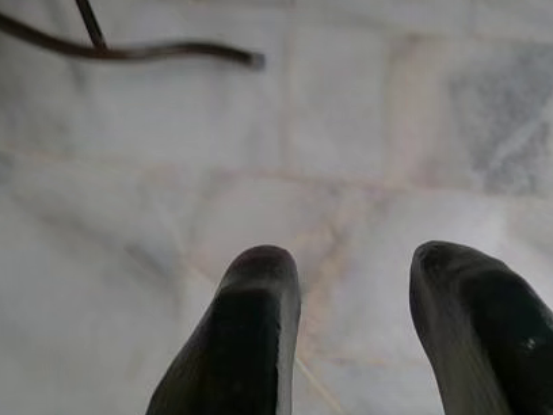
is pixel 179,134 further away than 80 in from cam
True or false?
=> False
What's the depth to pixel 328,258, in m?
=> Roughly 0.747 m
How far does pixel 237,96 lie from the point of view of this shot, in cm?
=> Roughly 86.5 cm
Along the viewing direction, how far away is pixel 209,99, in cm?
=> Roughly 87.2 cm
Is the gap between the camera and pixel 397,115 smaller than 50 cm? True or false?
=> False
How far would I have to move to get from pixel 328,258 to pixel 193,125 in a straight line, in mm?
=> Roughly 309 mm
